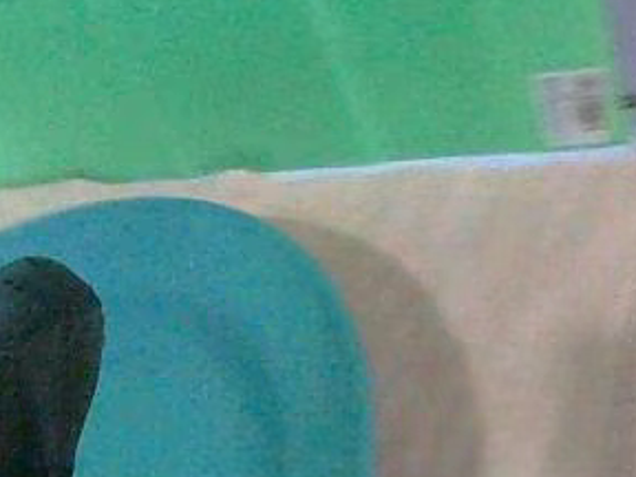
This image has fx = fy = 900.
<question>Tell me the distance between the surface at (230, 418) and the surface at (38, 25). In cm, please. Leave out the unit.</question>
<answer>16.6</answer>
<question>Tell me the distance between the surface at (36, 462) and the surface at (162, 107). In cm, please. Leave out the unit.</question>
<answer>24.1</answer>
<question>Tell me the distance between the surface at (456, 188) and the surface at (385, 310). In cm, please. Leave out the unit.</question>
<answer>4.9</answer>
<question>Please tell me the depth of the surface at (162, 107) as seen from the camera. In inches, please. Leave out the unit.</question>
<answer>12.2</answer>
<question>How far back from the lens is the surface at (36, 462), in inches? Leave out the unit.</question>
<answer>3.1</answer>
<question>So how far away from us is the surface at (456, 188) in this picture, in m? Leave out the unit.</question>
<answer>0.266</answer>
